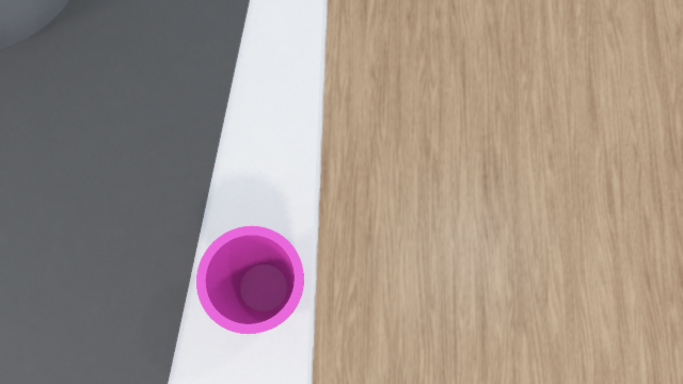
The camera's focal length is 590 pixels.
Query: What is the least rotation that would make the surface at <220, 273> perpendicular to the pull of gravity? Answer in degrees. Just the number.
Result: 82
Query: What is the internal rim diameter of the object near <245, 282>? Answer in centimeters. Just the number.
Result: 4.3
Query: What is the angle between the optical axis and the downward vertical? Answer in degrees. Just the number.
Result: 14
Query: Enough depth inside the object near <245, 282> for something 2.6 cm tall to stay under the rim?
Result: Yes
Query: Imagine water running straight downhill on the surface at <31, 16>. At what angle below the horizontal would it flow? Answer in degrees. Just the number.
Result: 76
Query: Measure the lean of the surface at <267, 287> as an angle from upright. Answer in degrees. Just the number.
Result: 90
